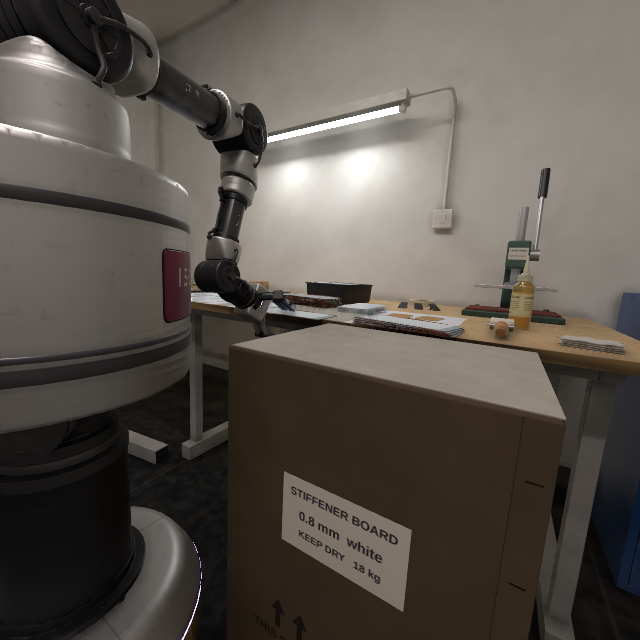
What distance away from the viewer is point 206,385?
2.321 metres

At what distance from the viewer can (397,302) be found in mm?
1561

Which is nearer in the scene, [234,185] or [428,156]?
[234,185]

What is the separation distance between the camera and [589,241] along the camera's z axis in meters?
1.219

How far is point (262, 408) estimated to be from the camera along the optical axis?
0.495 m

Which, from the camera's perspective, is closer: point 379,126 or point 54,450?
point 54,450

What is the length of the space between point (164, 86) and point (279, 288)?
1581mm

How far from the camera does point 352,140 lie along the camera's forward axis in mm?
1685

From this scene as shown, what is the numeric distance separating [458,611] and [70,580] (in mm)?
485

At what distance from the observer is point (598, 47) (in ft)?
3.780

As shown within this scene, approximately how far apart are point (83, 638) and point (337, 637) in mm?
342

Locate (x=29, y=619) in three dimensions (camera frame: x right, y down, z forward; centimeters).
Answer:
(-36.1, 37.2, 38.2)

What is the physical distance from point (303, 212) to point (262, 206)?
33.9 cm

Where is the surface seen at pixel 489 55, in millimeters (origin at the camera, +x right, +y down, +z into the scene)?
(732, -1143, 1328)

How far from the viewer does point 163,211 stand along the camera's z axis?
358mm

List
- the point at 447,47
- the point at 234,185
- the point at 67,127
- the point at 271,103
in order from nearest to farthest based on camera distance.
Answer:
the point at 67,127 → the point at 234,185 → the point at 447,47 → the point at 271,103

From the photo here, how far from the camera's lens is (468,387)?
36.7cm

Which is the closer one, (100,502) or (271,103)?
(100,502)

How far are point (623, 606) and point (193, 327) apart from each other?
1664mm

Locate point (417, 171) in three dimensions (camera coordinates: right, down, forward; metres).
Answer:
(0.484, -0.738, 1.527)

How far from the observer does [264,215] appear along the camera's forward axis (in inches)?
80.84

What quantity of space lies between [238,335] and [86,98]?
6.620 feet

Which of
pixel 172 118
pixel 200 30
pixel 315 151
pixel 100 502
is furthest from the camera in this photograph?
pixel 172 118
